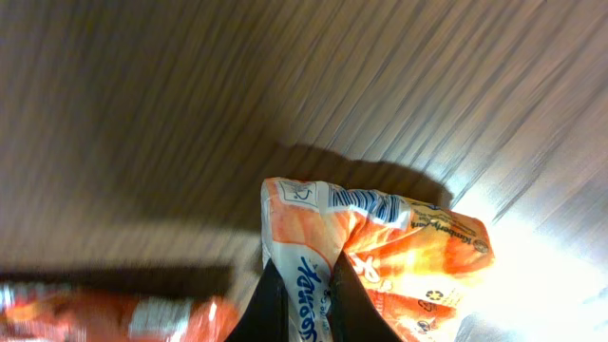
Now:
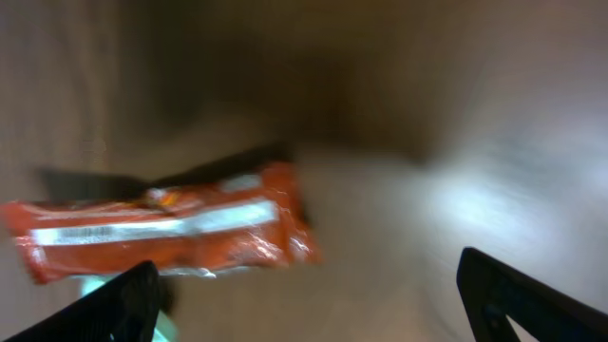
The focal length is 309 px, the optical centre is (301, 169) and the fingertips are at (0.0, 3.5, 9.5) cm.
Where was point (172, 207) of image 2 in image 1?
[28, 326]
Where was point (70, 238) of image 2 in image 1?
out of view
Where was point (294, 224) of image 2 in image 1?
out of view
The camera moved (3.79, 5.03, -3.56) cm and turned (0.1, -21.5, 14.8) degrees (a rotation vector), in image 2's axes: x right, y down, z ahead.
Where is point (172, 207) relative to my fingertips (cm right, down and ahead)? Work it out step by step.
Match in image 1: (28, 326)
Lens distortion: small
Corrected for the turn = (28, 326) rotated by (-0.1, 21.5, -14.8) degrees = (224, 337)
Shift in y = 337 - 207 = 130 px
Pixels from centre = 337 - 169 = 168 px
Depth = (focal length * move down - pixels from centre * move ahead) / shift = (309 * 5.03 - 168 * (-3.56)) / 130 = (1554.27 - (-598.08)) / 130 = 2152.35 / 130 = 16.6 cm
Right of the camera = (x - centre x) * depth / focal length = (172 - 301) * 16.6 / 309 = -6.9 cm
Down from the camera = (y - centre y) * depth / focal length = (207 - 169) * 16.6 / 309 = 2.0 cm
From the fingertips = (right, down, depth) - fingertips = (-6.9, 2.0, 16.6) - (0.0, 3.5, 9.5) = (-6.9, -1.5, 7.1) cm
Between the fingers? no
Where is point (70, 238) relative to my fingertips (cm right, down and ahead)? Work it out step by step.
Match in image 1: out of view, so can't triangulate
Depth ~ 16.9 cm
Right of the camera ~ -12.8 cm
Down from the camera ~ 3.8 cm
From the fingertips = (right, down, depth) - fingertips = (-12.8, 3.8, 16.9) - (0.0, 3.5, 9.5) = (-12.8, 0.3, 7.4) cm
Between the fingers? no
